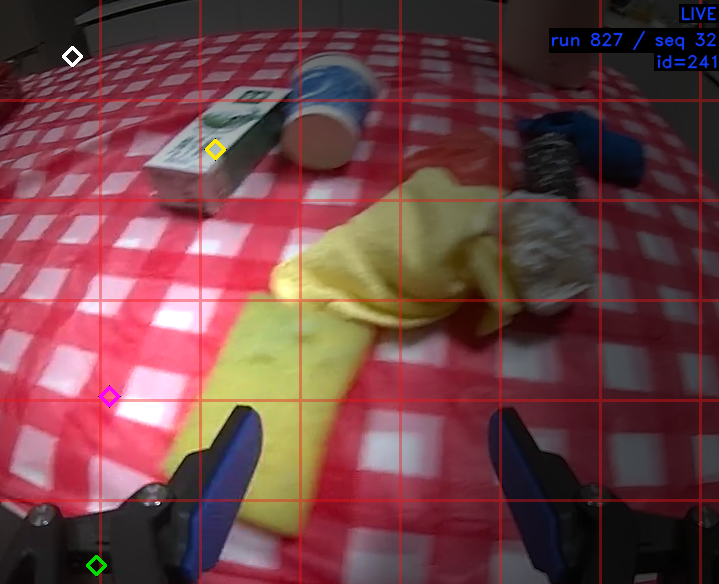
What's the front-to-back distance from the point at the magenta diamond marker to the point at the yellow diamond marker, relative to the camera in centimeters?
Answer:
6.7
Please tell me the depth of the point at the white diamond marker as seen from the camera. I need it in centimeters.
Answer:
146.8
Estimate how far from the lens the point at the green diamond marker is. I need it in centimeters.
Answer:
5.6
